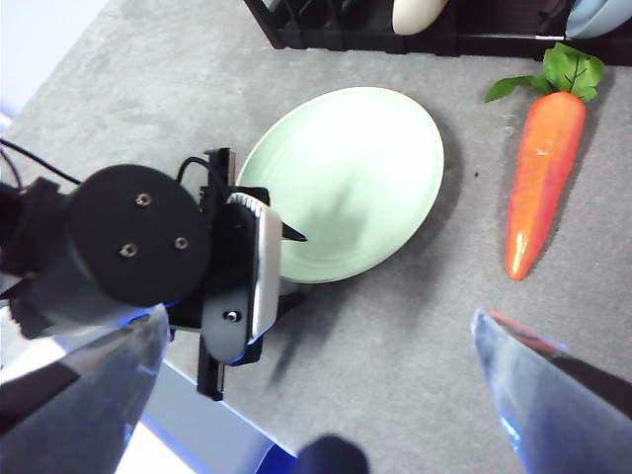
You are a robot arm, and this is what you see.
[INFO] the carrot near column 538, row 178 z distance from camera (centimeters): 31.1
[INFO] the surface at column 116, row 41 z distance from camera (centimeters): 72.1
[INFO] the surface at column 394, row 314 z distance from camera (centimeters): 33.7
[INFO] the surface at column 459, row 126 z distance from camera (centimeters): 38.7
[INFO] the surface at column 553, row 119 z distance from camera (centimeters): 31.7
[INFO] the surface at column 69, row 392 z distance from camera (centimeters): 8.6
